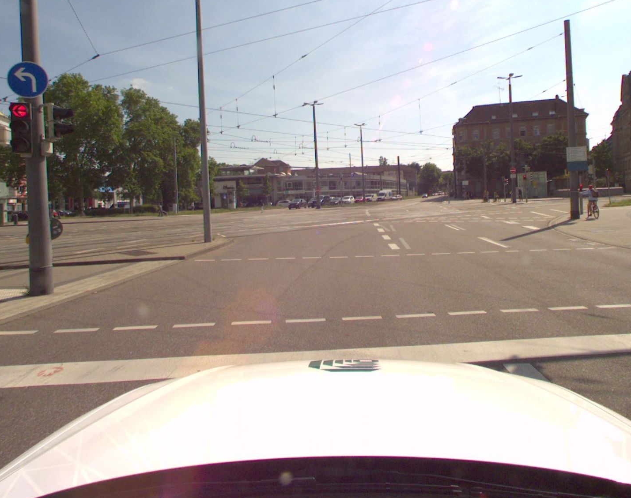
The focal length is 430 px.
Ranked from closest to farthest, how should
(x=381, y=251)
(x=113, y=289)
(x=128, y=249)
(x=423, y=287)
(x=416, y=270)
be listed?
(x=423, y=287) < (x=113, y=289) < (x=416, y=270) < (x=381, y=251) < (x=128, y=249)

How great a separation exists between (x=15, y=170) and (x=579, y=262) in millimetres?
64220

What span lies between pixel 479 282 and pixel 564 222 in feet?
50.8

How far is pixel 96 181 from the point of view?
237 feet

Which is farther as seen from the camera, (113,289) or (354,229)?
(354,229)

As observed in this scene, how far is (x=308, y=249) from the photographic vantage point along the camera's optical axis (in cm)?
1331

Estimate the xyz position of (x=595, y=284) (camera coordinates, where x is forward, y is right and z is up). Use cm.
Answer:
(702, 470, -58)

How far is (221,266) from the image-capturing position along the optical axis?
1021 cm

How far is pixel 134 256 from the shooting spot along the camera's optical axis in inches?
464

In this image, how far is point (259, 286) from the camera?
773 centimetres

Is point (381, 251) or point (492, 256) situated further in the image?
point (381, 251)

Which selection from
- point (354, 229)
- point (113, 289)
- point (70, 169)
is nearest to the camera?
point (113, 289)

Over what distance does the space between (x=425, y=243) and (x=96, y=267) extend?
31.2 feet

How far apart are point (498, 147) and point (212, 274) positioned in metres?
78.0

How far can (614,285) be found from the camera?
22.7ft

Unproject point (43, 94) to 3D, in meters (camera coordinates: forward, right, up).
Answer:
(7.17, -4.53, 2.57)

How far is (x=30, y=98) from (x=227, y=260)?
18.1 ft

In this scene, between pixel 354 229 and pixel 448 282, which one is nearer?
pixel 448 282

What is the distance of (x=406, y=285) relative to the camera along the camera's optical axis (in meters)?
7.38

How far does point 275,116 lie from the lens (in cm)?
2046

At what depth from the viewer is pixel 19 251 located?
1621cm

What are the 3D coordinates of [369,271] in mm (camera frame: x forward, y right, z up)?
(9226, 1187, -438)

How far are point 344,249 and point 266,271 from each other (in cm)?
402
